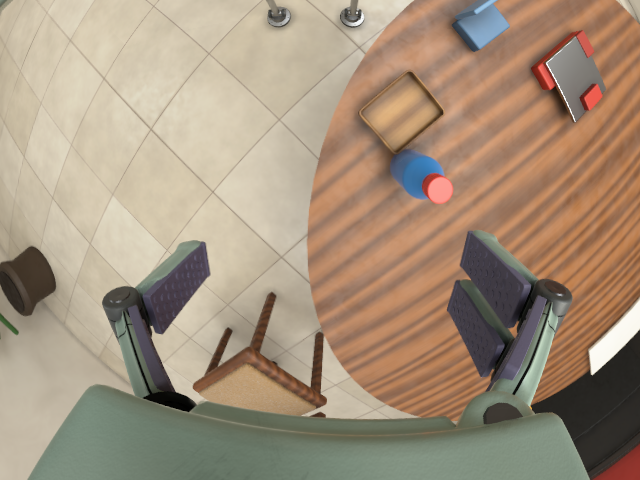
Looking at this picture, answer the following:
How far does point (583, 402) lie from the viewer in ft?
3.893

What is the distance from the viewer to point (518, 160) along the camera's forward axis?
0.424 m

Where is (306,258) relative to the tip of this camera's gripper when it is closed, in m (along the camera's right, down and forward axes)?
(-0.070, 0.076, 1.232)

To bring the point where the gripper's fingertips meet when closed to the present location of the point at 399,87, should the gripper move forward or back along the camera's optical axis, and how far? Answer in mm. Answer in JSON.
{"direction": "forward", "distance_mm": 256}

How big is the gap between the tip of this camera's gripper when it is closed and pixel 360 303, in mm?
452

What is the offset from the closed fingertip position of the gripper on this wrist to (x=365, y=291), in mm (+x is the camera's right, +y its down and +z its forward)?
(83, 88, 418)

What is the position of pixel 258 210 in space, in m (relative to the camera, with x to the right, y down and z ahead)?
(-0.279, -0.134, 1.274)

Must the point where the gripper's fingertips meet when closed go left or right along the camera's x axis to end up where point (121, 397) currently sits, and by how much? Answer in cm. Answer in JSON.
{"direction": "left", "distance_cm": 3.8}

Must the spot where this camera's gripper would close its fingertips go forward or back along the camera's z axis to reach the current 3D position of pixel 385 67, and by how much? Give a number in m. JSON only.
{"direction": "forward", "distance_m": 0.253}

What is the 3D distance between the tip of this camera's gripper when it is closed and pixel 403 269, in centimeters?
42.5

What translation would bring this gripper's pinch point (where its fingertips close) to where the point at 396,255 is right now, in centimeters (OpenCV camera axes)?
(13.5, 1.6, 38.4)

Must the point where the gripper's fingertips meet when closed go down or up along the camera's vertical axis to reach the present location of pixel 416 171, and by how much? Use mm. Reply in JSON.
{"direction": "up", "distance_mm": 98}

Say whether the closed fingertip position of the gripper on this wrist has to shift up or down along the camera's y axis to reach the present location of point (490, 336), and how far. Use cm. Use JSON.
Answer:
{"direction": "down", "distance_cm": 2.4}

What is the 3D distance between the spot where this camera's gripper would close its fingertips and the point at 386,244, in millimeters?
393

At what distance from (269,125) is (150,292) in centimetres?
115.4

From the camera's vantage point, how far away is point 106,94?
1046 mm

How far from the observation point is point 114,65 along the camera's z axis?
98.5 centimetres

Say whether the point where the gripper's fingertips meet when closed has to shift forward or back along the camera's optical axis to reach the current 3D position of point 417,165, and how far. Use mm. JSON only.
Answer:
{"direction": "forward", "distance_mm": 210}

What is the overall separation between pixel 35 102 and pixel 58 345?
76.63 inches

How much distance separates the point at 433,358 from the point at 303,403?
2.330ft
